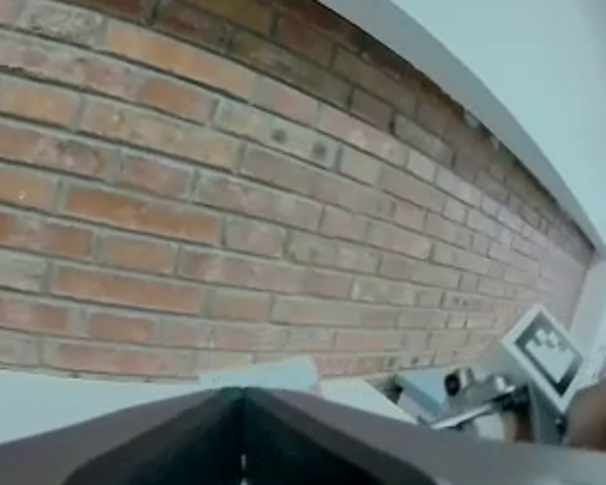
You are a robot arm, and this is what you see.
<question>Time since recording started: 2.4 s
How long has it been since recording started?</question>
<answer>2.4 seconds</answer>
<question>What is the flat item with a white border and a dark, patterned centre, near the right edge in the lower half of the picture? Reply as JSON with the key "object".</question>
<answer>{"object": "black-and-white square marker"}</answer>
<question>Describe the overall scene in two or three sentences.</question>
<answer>A tilted view shows a large wall of reddish-brown bricks with pale mortar filling most of the picture. Dark gripper parts stick up at the bottom, with white surfaces beside them. At the lower right are some metallic and dark equipment and a black-and-white patterned marker.</answer>
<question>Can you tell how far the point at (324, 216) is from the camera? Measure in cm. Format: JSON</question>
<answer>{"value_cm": 60.0}</answer>
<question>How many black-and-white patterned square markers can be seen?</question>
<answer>Just one</answer>
